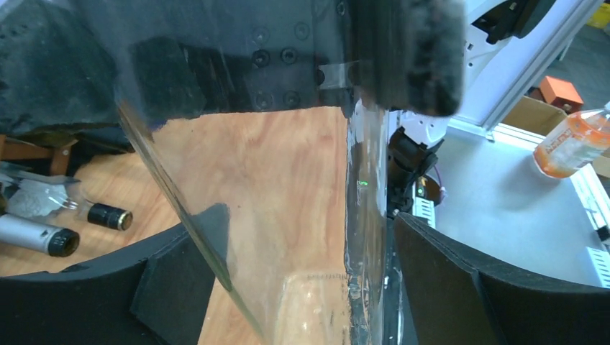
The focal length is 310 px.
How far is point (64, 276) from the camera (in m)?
0.061
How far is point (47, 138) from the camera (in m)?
0.393
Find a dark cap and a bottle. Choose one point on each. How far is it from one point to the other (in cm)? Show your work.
Dark cap: at (106, 215), depth ≈ 40.4 cm
Bottle: at (577, 140), depth ≈ 67.7 cm
Offset in the image plane ≈ 86.6 cm
Depth offset = 67.7 − 40.4 = 27.3 cm
Distance = √(offset in the image plane² + depth offset²) = √(86.6² + 27.3²) = 90.8 cm
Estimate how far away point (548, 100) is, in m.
1.813
